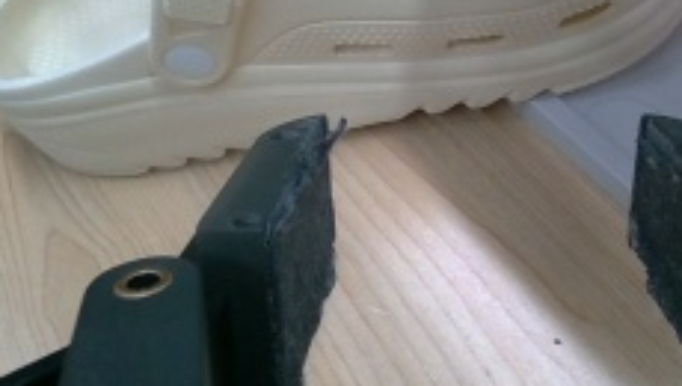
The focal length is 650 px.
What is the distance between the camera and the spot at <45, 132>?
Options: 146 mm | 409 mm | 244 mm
244 mm
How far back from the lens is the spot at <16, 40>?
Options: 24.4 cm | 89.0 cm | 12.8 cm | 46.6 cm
24.4 cm
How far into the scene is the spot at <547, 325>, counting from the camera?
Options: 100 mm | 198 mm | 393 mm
198 mm
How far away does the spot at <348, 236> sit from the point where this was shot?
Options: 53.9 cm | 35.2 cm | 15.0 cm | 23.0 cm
23.0 cm
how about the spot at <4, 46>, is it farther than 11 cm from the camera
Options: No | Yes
Yes
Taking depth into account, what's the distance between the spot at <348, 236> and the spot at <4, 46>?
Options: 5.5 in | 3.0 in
5.5 in
